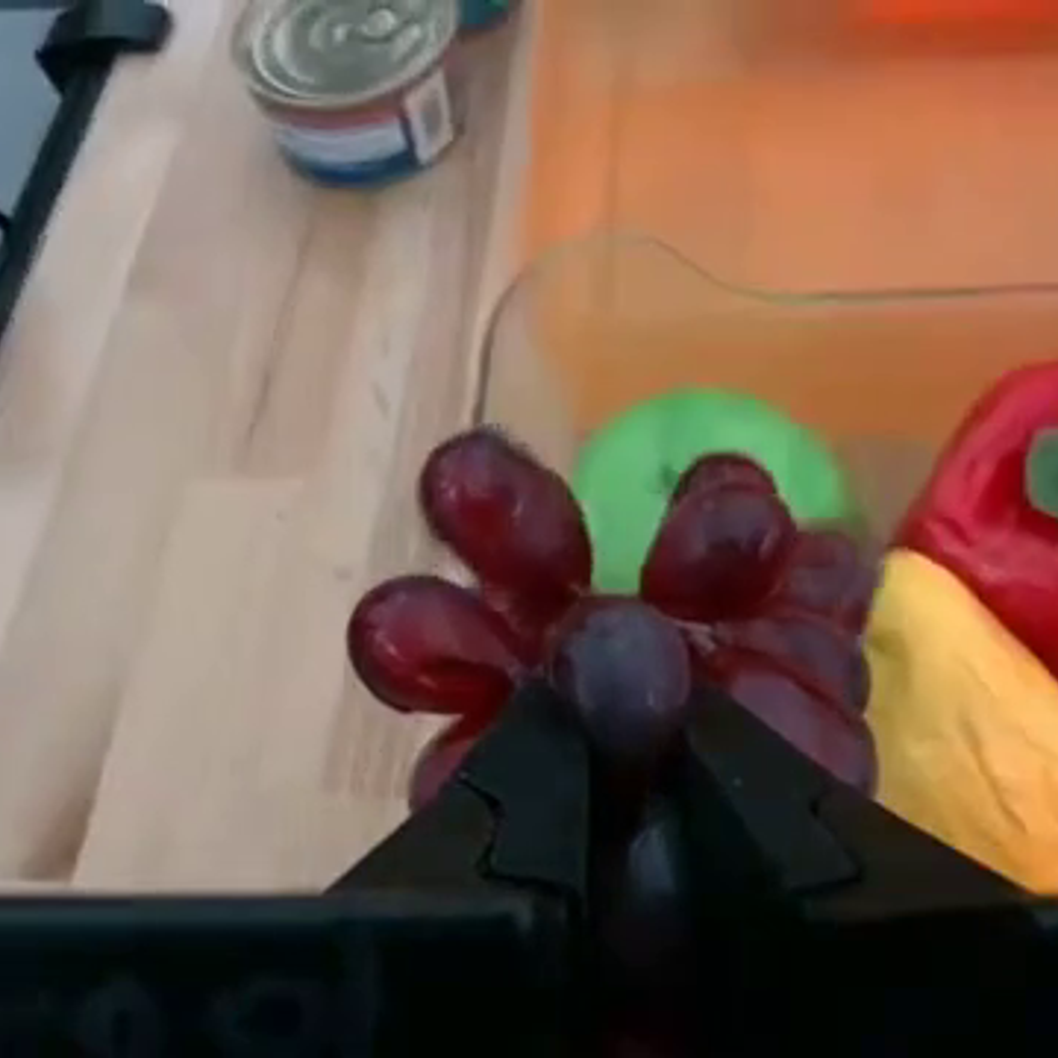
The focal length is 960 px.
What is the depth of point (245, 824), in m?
0.269
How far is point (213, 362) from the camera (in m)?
0.343
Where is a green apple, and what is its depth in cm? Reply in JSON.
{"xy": [689, 424], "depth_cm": 22.1}
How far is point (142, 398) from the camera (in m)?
0.340
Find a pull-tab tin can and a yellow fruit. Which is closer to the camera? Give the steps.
Pull-tab tin can: at (342, 60), depth ≈ 34.6 cm
Yellow fruit: at (1009, 777), depth ≈ 18.4 cm
Compare the depths: 18.4 < 34.6
Closer to the camera: yellow fruit
